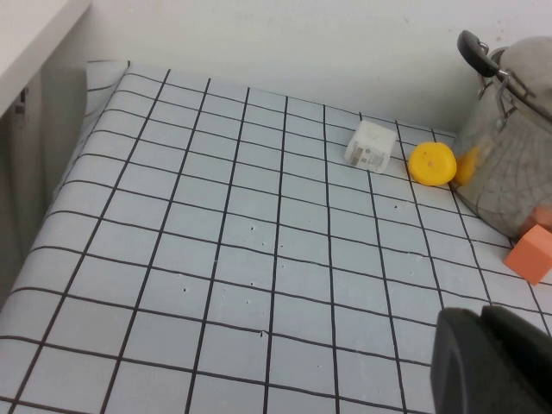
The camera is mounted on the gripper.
How far away from the viewer does the surface at (262, 109) sit? Round it. Say it as you would aloud. Answer: sixty centimetres
Tell me how far into the scene the surface at (272, 103) sits, measured from the camera. Round it. Say it as you would aloud. Answer: sixty-one centimetres
How much farther from the camera is the surface at (535, 171) than the surface at (128, 257)? Round it. Say it as you would aloud. Answer: ten centimetres
Tell me if the surface at (146, 23) is beyond 30 centimetres from the camera. True or false? Answer: true
How much distance lies between the surface at (146, 23) and the surface at (535, 171), point to point? Round it. Say it as you would aloud. Answer: forty-four centimetres
